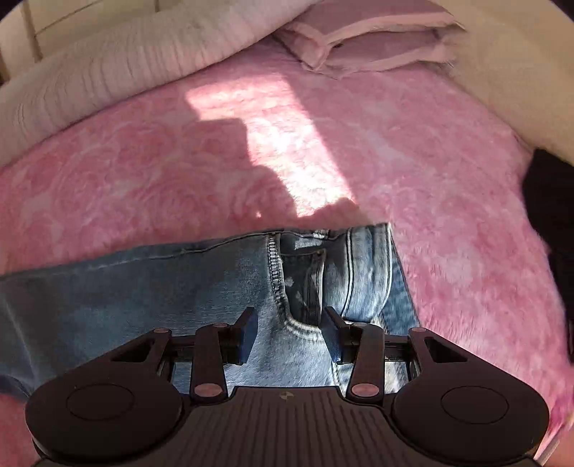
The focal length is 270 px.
Which of the surface at (x=93, y=164) and the pillows @ (x=369, y=39) is at the greater distance from the camera? Answer in a sentence. -> Between the surface at (x=93, y=164) and the pillows @ (x=369, y=39), the greater distance from the camera belongs to the pillows @ (x=369, y=39).
What's the distance from my viewpoint to the surface at (x=405, y=85) (cm)? Answer in a sentence. -> The surface at (x=405, y=85) appears at a camera distance of 45.6 cm.
Please tell me the depth of the surface at (x=431, y=140) as seen from the camera. [cm] Answer in a sentence. -> The estimated depth of the surface at (x=431, y=140) from the camera is 36.1 cm.
Is distance camera to the surface at (x=401, y=149) smaller than 60 cm? Yes or no? -> yes
which is deeper the surface at (x=81, y=323) or the surface at (x=92, y=174)
Answer in a sentence. -> In this photo, of the surface at (x=81, y=323) and the surface at (x=92, y=174), the more distant one is the surface at (x=92, y=174).
Where along the depth axis is the surface at (x=218, y=300), counting from the camera (cm)? Answer in a sentence. -> From the viewpoint of this photo, the surface at (x=218, y=300) is 20.2 cm away.
